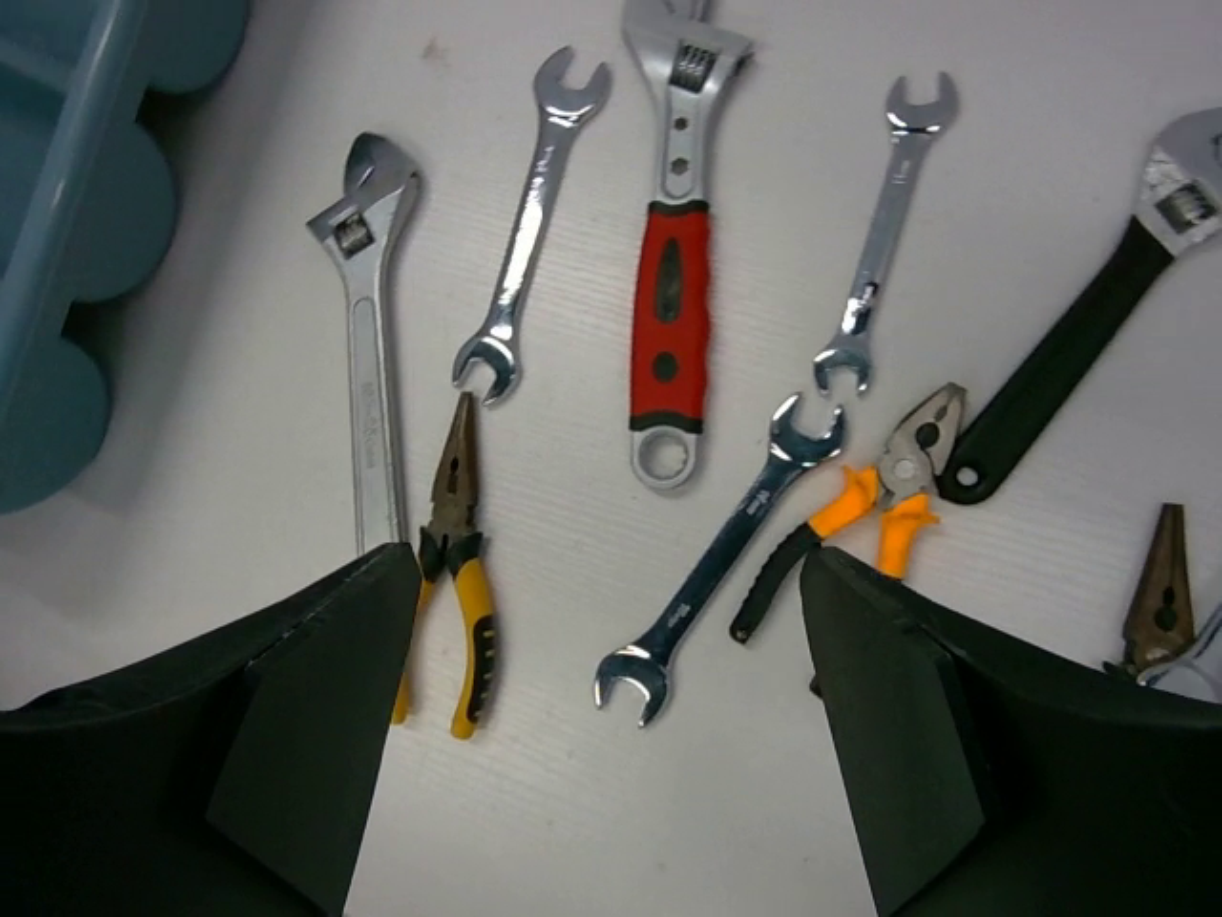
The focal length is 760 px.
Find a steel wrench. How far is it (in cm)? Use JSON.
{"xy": [722, 570], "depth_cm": 33.3}
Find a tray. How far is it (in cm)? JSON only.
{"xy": [77, 230], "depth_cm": 35.2}
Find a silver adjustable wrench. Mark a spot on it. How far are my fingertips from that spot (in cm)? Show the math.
Where the fingertips would meet: pixel (604, 561), depth ≈ 14.9 cm
Silver adjustable wrench: pixel (367, 363), depth ≈ 38.5 cm
Ahead = object depth − fingertip depth = 38.5 − 14.9 = 23.6 cm
Right of the fingertips ≈ -12.1 cm
Down from the fingertips ≈ -6.8 cm
Distance = √(ahead² + right² + down²) = √(23.6² + (-12.1)² + (-6.8)²) = 27.4 cm
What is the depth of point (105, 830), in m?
0.060
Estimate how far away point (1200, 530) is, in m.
0.289
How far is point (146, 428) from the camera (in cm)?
42.7
